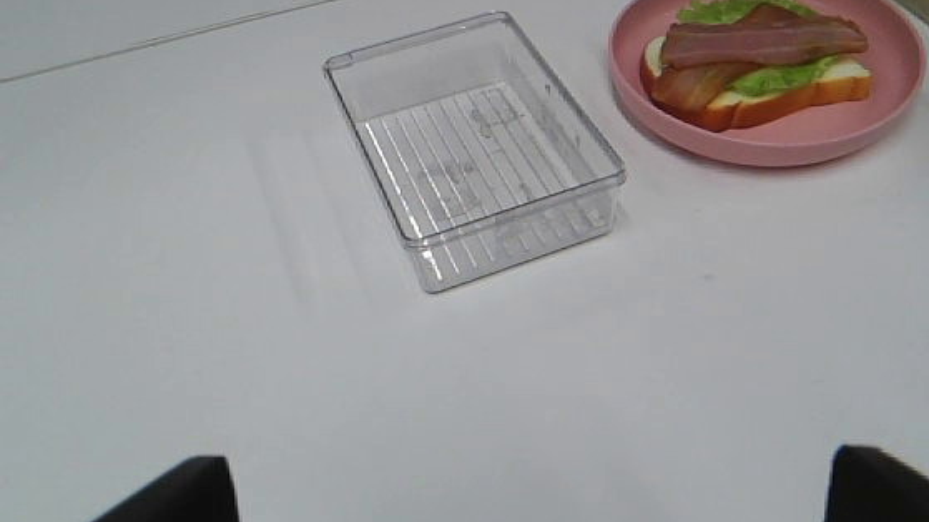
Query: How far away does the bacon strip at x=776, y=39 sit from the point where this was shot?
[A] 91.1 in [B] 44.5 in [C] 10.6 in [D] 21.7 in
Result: D
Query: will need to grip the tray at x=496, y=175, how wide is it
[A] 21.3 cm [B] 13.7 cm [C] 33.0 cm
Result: B
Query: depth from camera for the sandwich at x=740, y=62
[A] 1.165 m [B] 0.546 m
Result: B
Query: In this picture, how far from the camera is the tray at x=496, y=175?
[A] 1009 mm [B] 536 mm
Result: B
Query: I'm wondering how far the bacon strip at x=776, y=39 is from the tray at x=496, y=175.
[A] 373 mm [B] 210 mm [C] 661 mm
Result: B
